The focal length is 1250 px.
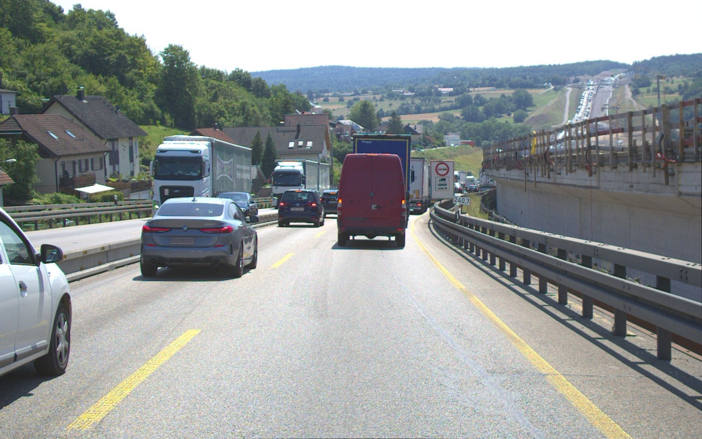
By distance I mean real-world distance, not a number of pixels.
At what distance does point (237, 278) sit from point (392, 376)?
11587 mm

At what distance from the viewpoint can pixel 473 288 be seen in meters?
20.4

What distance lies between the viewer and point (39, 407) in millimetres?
8885

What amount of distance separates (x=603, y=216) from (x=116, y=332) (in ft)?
122

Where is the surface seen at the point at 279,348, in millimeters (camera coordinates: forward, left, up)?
(12560, 697, -1327)

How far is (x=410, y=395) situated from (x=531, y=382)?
1268 millimetres

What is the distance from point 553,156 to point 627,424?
46.1m

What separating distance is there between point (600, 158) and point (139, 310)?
91.9 feet

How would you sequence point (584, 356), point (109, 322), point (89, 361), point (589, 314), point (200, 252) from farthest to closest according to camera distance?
point (200, 252) > point (589, 314) > point (109, 322) > point (584, 356) > point (89, 361)

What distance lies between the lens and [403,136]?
55.2 metres

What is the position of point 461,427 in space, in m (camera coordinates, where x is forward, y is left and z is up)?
(8.33, -0.75, -1.40)

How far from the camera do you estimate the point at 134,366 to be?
1090 centimetres

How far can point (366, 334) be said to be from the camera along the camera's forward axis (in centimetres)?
1378

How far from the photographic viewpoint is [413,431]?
813 cm

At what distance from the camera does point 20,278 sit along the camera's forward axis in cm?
879

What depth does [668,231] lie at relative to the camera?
37796mm

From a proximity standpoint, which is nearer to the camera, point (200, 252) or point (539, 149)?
point (200, 252)

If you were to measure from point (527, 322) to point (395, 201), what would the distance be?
19.6m

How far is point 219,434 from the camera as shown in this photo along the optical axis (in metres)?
8.03

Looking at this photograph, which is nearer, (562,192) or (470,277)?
(470,277)

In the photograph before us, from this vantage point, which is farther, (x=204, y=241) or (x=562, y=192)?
(x=562, y=192)

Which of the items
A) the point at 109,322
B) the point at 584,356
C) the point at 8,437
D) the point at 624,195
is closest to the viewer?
the point at 8,437

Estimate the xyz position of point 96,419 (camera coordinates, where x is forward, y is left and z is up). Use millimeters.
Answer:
(8439, 1697, -1367)
